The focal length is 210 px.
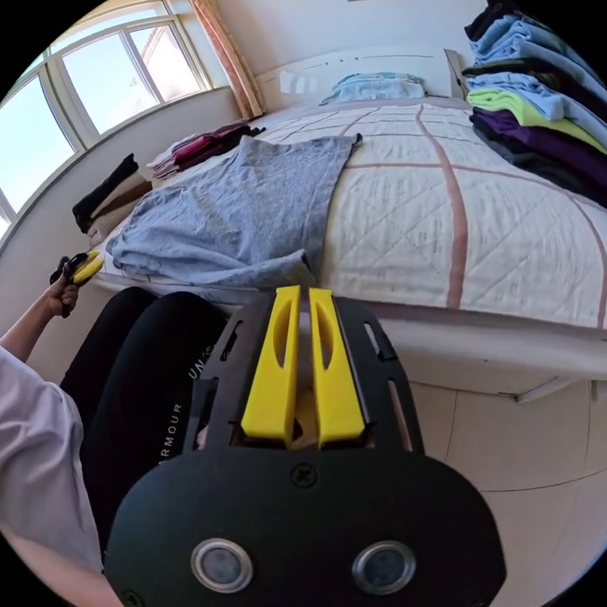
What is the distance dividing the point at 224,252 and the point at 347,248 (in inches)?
6.19

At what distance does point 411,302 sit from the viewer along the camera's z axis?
178mm

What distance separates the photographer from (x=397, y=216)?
0.172 meters

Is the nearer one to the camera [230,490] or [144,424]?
[230,490]

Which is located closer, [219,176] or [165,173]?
[219,176]

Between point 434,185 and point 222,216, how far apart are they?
0.260 metres

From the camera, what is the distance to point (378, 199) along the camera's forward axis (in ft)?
0.611

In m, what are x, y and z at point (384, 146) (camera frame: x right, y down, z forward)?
(0.122, -0.244, 0.261)

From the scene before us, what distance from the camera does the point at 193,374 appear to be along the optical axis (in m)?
0.239

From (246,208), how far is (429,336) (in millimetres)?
265

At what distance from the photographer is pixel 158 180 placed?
0.987m

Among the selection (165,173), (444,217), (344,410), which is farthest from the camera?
(165,173)

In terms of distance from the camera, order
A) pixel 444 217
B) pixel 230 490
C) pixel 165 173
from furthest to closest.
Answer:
1. pixel 165 173
2. pixel 444 217
3. pixel 230 490

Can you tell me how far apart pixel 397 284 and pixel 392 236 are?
1.72 inches

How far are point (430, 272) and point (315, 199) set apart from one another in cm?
14.0

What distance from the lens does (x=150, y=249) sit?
0.325 m

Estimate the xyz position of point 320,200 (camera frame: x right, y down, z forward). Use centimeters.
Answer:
(1.8, -11.0, 21.1)

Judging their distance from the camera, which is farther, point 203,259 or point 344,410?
point 203,259

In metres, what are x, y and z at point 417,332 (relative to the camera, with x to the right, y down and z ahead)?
(0.120, 0.029, 0.200)

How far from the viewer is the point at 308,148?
0.305m

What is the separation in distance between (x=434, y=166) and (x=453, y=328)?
7.48 inches

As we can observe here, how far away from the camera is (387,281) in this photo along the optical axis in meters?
0.184

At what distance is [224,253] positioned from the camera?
0.259m
